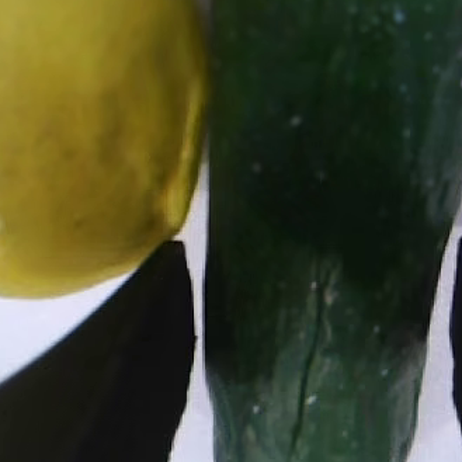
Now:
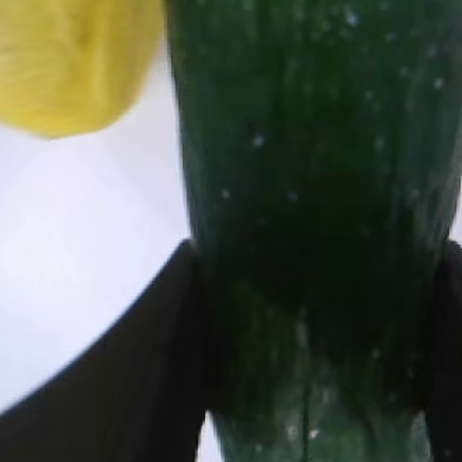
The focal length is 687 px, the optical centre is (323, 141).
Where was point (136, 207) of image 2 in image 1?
hidden
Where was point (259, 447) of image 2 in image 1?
moved
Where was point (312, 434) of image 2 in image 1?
moved
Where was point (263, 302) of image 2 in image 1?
moved
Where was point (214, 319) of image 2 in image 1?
on the gripper
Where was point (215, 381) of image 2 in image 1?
on the gripper
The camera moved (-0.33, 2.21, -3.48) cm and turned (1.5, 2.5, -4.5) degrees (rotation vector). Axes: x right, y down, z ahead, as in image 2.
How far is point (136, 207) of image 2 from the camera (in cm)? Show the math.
Match in image 1: hidden, so can't triangulate
Depth by eye ~ 19.6 cm
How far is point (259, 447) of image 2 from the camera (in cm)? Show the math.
Match in image 1: it moved, so can't triangulate
Depth by eye ~ 10.4 cm
